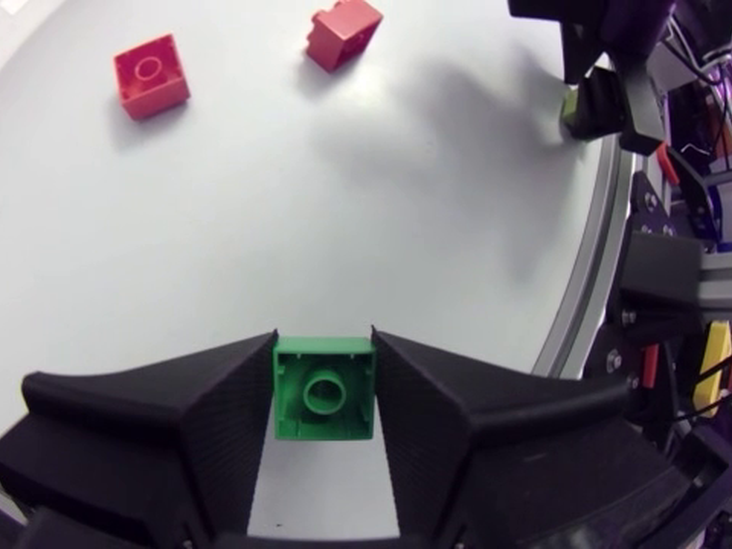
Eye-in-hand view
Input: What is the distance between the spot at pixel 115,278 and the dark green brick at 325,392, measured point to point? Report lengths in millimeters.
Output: 110
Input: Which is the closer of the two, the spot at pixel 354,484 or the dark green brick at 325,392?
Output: dark green brick at 325,392
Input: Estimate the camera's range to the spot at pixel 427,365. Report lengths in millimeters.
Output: 69
